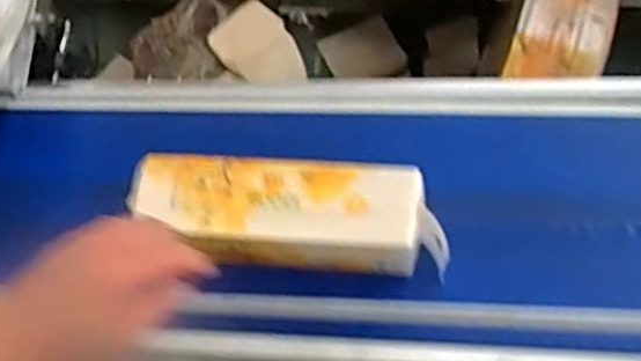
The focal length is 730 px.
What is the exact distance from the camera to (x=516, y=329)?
81.5 cm

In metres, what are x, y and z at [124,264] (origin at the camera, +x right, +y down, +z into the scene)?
(-0.139, 0.059, 0.510)

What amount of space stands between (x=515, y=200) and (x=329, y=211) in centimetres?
29.6

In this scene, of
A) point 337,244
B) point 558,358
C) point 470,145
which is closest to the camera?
point 337,244

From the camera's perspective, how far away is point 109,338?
1.627 ft

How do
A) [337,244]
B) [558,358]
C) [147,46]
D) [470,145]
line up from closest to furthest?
[337,244], [558,358], [470,145], [147,46]

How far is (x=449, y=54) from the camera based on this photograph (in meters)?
1.74

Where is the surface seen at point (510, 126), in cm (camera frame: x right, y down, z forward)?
(24.9, -7.0, 96.2)

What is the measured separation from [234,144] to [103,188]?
0.619 feet

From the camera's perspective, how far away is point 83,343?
0.48m

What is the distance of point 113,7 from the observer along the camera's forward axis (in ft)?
5.60

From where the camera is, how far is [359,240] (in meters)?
0.78

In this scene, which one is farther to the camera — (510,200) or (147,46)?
(147,46)

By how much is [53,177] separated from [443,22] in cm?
105.7

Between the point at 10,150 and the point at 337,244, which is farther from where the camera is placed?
the point at 10,150

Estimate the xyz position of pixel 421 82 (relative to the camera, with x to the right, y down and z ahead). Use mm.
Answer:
(139, -133, 1008)

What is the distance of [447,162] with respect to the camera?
3.193 ft

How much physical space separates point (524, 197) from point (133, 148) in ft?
1.74

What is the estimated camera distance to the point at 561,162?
0.95 m

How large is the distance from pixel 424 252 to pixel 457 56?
955 millimetres

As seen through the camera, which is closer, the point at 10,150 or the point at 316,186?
the point at 316,186

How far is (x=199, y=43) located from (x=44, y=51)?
397 mm

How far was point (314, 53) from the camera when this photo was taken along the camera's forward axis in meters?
1.72
